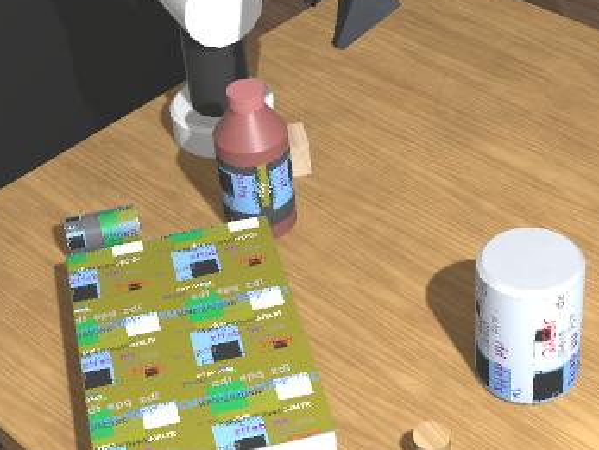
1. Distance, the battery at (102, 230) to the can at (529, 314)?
about 38.5 cm
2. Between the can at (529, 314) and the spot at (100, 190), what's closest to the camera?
the can at (529, 314)
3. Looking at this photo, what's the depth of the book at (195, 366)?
about 98.9 cm
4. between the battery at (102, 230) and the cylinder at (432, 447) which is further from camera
the battery
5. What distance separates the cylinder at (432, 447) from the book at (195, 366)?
about 18.4 cm
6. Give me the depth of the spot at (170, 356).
about 99.9 cm
